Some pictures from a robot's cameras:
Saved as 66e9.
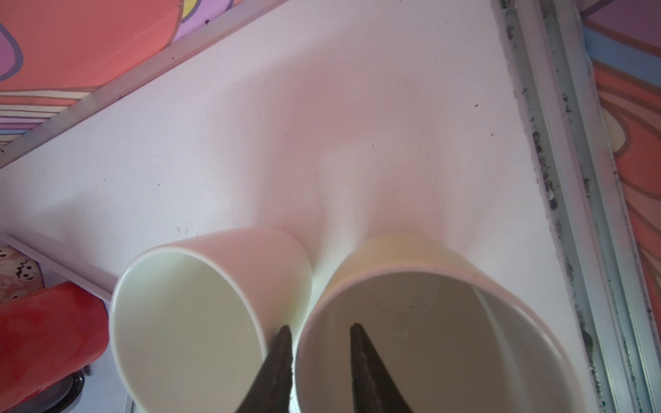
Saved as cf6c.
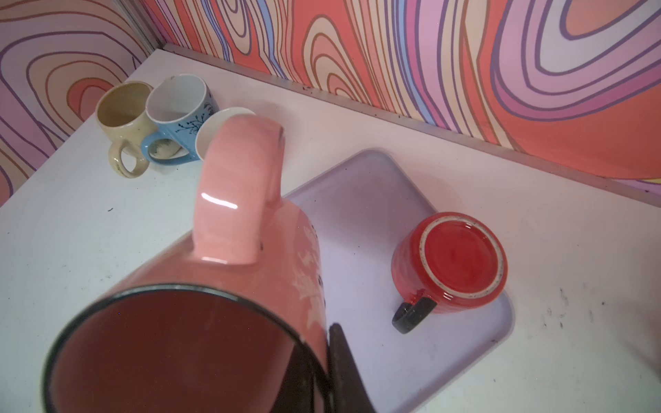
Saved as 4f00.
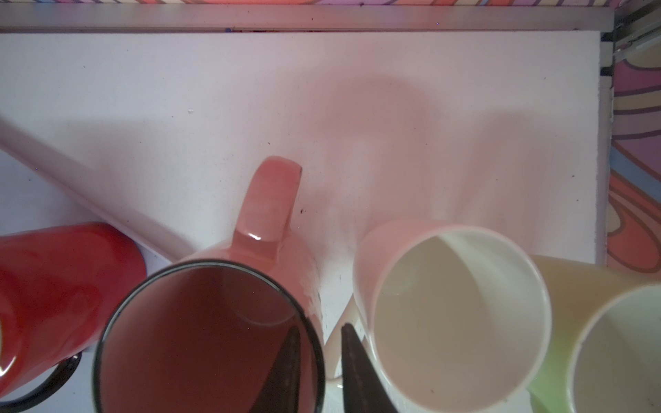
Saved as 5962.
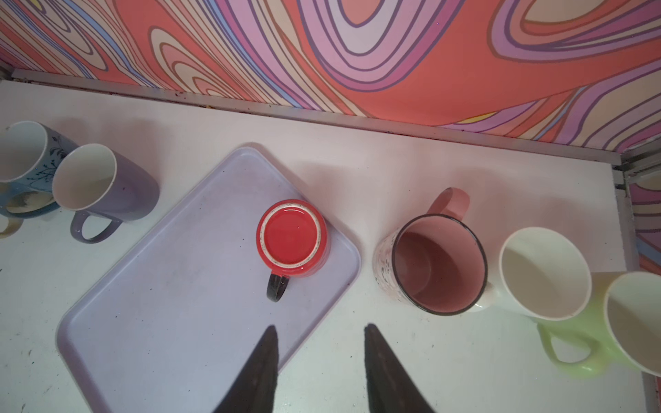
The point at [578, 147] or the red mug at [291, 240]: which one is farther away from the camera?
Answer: point at [578, 147]
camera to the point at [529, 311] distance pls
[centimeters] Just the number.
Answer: 21.3
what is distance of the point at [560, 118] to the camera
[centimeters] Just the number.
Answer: 33.6
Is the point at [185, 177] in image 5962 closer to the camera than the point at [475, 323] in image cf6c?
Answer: No
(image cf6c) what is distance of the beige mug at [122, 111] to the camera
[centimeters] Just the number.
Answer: 35.6
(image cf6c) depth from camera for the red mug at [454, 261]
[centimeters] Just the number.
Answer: 20.7
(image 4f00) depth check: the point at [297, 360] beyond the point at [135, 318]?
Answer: No
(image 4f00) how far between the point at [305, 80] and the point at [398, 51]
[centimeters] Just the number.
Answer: 8.4
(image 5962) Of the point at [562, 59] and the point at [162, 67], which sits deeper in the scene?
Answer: point at [162, 67]
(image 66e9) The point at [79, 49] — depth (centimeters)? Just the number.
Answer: 20.9
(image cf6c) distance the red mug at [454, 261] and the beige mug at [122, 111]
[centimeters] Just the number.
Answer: 48.4
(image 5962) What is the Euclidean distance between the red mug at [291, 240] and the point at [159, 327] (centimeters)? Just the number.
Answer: 23.9
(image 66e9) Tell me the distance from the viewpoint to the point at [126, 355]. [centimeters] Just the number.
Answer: 11.0
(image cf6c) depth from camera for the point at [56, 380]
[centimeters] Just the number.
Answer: 6.8
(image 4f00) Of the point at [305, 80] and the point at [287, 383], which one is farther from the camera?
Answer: point at [305, 80]
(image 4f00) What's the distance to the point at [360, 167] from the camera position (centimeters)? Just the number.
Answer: 20.1
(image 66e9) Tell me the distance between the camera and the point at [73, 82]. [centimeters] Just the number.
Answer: 24.2
